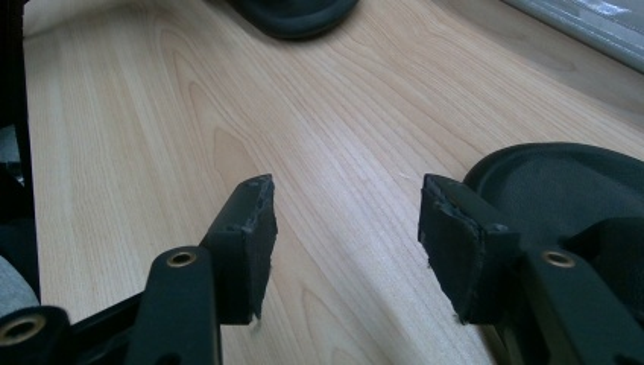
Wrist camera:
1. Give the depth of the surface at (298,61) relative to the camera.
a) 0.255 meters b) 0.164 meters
a) 0.255 meters
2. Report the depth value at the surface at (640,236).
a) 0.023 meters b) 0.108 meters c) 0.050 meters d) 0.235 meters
b) 0.108 meters
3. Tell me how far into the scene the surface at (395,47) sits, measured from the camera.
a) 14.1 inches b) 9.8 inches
b) 9.8 inches
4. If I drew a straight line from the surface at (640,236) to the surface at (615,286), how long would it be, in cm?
1.9 centimeters.
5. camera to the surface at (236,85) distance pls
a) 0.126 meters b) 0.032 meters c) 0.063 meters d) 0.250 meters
d) 0.250 meters
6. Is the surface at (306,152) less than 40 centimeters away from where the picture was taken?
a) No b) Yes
b) Yes
